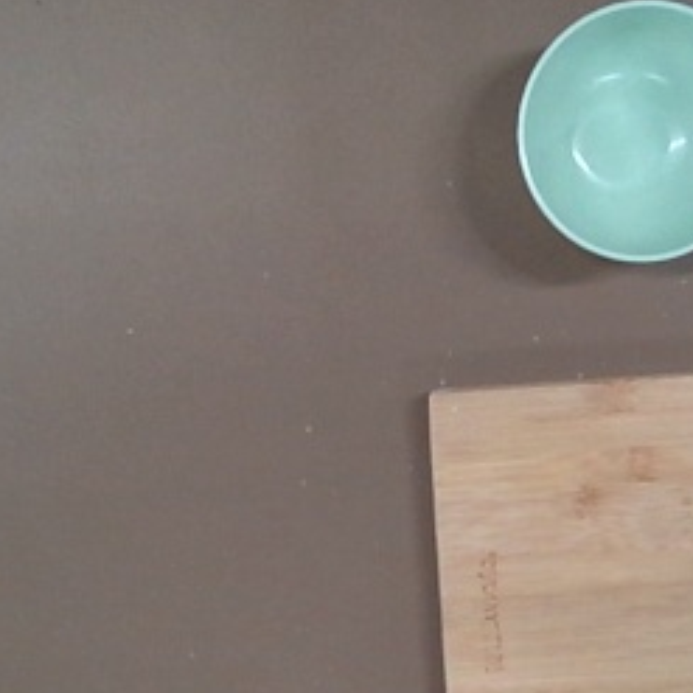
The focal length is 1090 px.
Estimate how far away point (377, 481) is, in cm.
58.5
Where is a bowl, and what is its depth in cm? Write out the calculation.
Location: (646, 119)
Edges: (643, 1), (643, 262)
Size in the image = 262 - 1 = 261 px
True size ≈ 12.0 cm
Depth = focal length * true size / size in the image = 1090 * 12.0 / 261 = 50.1 cm
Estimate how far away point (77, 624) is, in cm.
59.5
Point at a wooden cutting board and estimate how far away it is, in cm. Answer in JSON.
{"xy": [657, 582], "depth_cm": 58.4}
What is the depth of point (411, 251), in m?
0.566
